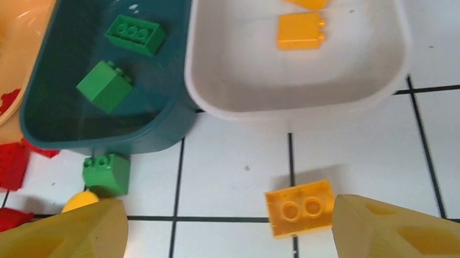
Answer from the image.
Would the white tray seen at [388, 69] remain out ahead of the end effector after it moves 9 inches forward?
No

Check whether the yellow-orange lego lies right of the TCP.
Yes

I need to line up with the white tray. How far sideways?
Close to 4.6 inches right.

what depth is the yellow-orange lego at
Roughly 8.9 inches.

